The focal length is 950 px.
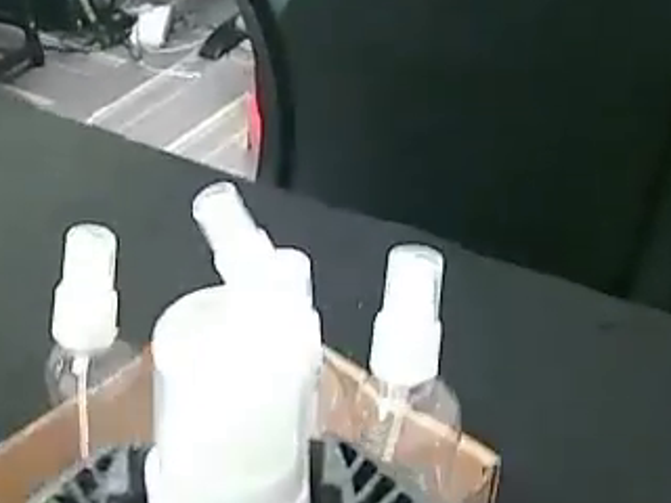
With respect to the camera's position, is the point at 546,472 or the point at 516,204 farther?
the point at 516,204

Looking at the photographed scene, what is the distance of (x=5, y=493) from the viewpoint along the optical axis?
0.356 meters

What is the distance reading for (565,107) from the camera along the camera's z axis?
66.0cm

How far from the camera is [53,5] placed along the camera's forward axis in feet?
7.020

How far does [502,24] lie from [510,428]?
0.313 m

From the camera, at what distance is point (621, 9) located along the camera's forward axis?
0.600 meters

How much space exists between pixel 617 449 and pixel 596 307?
0.280ft

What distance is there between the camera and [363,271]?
0.502 metres

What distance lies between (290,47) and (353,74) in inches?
2.01

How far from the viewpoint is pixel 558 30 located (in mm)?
623

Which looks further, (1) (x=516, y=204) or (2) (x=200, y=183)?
(1) (x=516, y=204)

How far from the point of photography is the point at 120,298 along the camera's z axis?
0.486 m

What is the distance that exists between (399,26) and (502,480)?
36.9 centimetres

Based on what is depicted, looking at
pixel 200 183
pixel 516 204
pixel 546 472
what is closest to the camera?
pixel 546 472

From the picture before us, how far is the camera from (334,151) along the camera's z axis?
2.509 feet

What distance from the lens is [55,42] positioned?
83.23 inches

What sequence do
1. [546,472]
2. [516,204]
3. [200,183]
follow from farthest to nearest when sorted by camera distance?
[516,204]
[200,183]
[546,472]

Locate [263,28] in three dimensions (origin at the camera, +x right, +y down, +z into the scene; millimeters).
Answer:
(-55, -168, 724)

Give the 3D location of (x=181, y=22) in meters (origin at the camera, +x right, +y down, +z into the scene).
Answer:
(-0.350, -0.519, 2.163)

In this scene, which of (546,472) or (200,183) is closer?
(546,472)

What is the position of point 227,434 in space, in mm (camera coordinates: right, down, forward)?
(-13, 22, 111)

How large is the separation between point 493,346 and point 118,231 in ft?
0.712

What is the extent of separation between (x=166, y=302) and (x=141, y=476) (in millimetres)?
367
